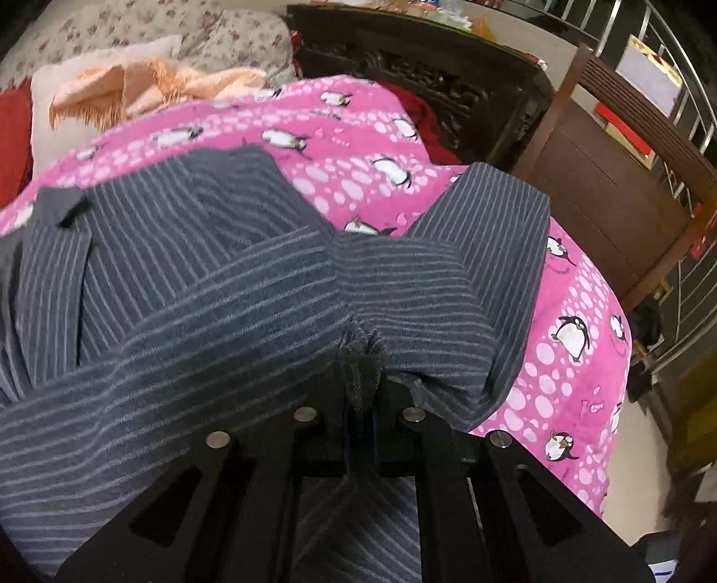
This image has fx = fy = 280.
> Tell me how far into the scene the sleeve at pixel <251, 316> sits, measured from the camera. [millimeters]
140 mm.
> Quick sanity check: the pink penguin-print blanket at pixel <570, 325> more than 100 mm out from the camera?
Yes.
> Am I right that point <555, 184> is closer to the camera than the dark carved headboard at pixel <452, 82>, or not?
Yes.
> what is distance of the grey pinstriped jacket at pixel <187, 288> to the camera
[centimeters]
13.5 cm.
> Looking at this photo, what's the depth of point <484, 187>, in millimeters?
310 mm.
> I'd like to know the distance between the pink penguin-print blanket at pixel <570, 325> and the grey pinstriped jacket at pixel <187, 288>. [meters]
0.357 m.
